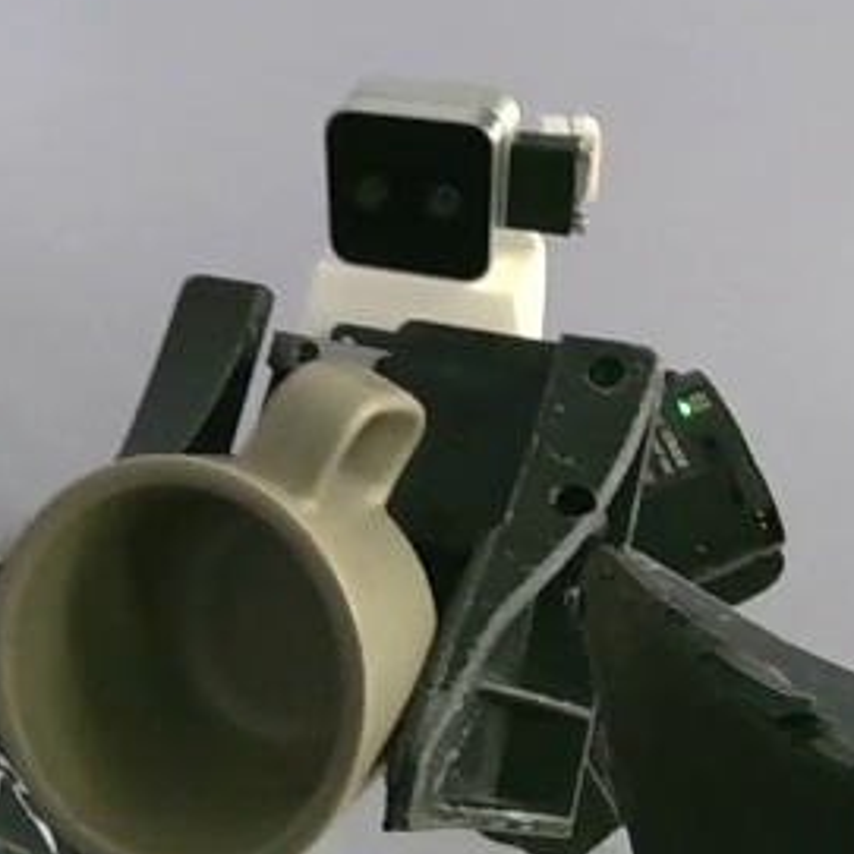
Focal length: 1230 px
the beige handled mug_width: 71 millimetres
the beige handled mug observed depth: 214 millimetres
